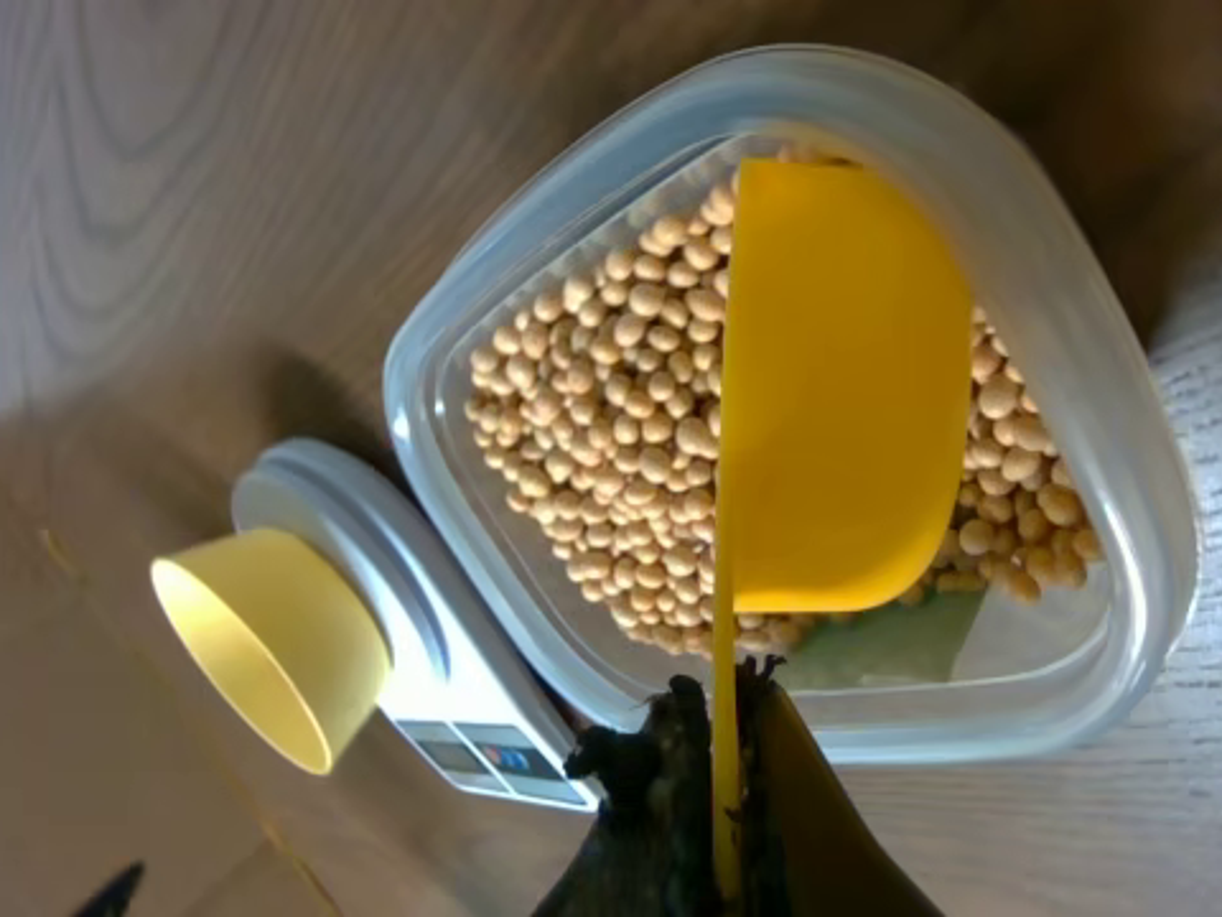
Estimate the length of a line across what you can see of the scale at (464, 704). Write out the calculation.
Real size ≈ 22.1 cm
Opposite edges: (273, 449), (556, 807)
Size in the image = √((556 − 273)² + (807 − 449)²) = 456 px
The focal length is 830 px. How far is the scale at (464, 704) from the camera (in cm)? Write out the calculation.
Depth = focal length × real size ÷ size in the image = 830 × 22.1 ÷ 456 = 40.2 cm
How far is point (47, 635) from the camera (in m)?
0.937
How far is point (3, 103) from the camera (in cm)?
42.4
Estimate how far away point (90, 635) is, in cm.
96.1
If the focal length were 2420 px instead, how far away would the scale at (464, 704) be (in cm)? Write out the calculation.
Depth = focal length × real size ÷ size in the image = 2420 × 22.1 ÷ 456 = 117.3 cm
